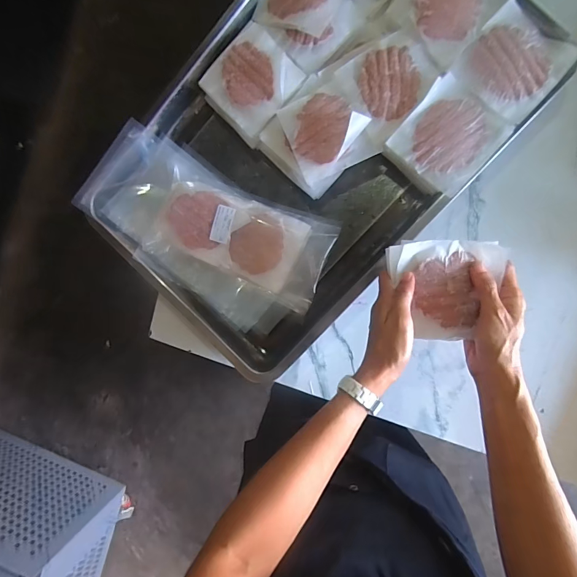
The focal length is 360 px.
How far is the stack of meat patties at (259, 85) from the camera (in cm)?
50.1
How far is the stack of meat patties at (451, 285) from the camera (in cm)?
38.4
